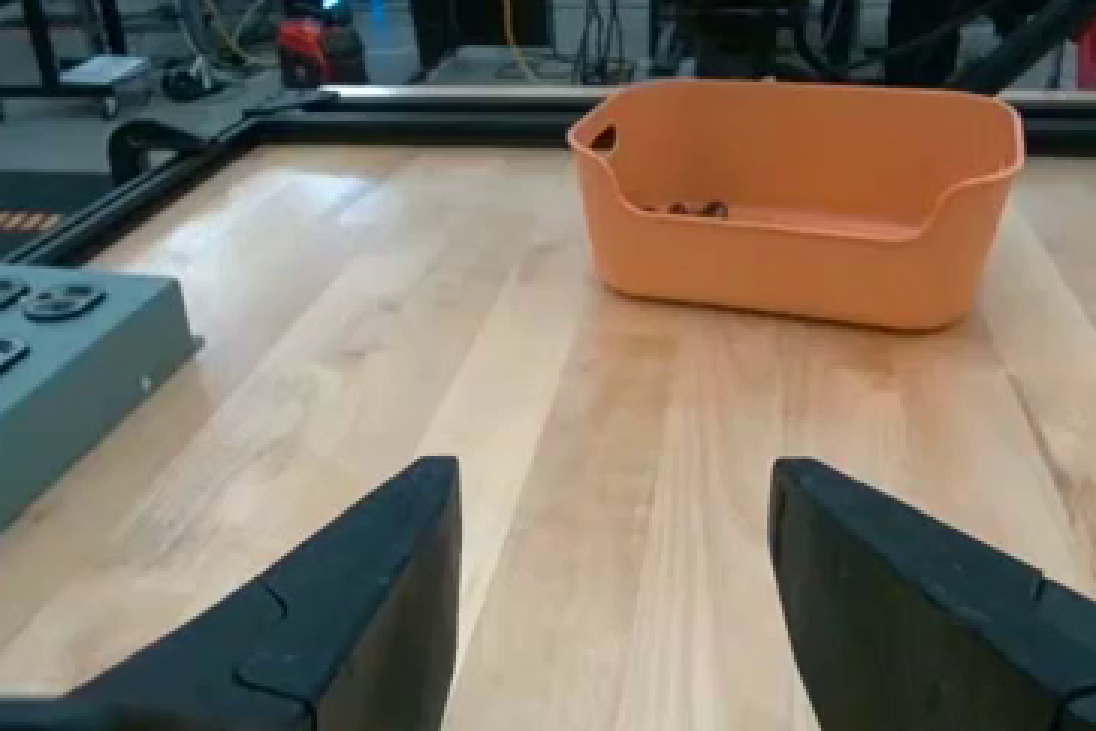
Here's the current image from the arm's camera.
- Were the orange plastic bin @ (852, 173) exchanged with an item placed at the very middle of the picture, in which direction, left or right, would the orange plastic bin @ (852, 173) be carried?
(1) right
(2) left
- (2) left
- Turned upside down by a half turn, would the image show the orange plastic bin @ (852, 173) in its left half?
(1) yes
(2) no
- (1) yes
